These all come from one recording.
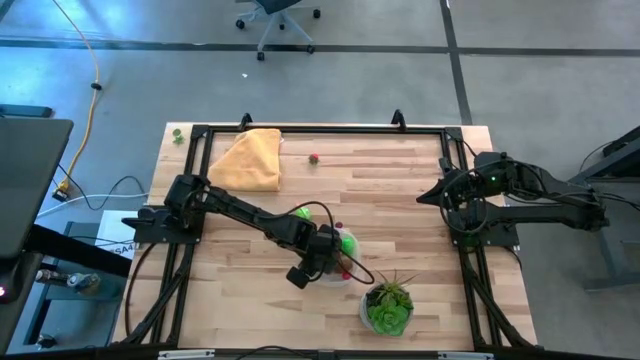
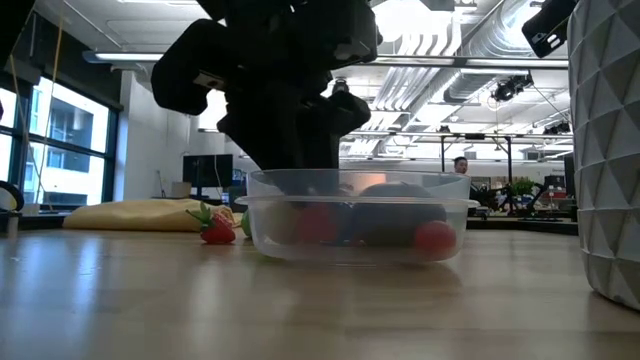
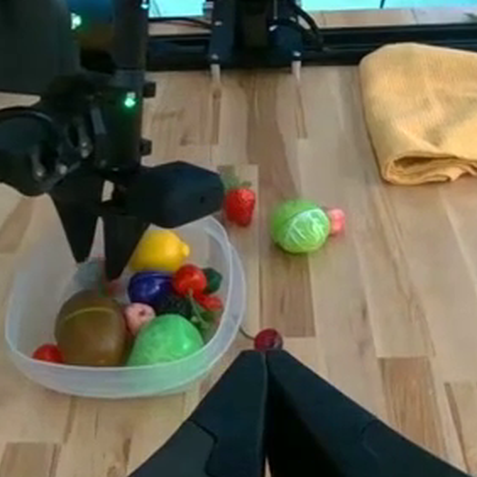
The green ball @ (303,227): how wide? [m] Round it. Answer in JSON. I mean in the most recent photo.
{"value_m": 0.05}
